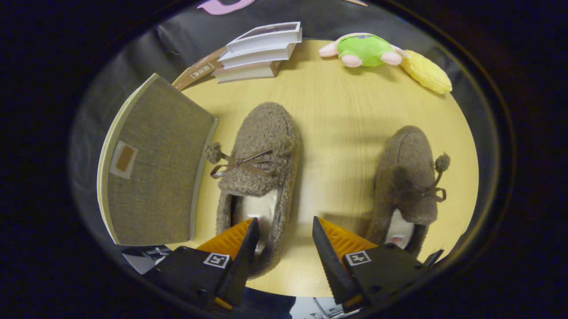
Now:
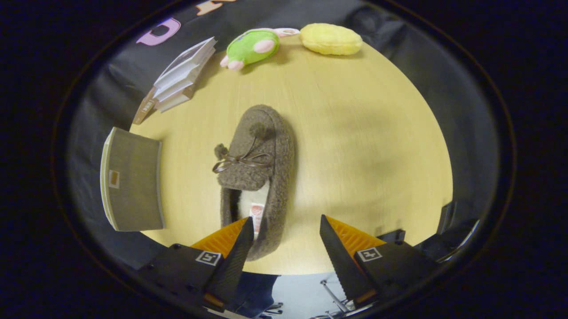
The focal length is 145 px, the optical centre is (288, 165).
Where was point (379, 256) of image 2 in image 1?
on the gripper
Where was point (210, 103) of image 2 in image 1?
[311, 90]
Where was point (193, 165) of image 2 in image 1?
hidden
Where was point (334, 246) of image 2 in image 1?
on the gripper
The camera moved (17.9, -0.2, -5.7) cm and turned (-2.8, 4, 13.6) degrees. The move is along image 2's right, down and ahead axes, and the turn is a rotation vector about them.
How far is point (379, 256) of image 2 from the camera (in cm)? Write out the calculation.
Match in image 1: it moves with the camera, so can't triangulate
Depth ≈ 5.5 cm
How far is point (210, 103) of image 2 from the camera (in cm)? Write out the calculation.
Match in image 1: (311, 90)
Lens distortion: too large to triangulate
Depth ≈ 29.1 cm
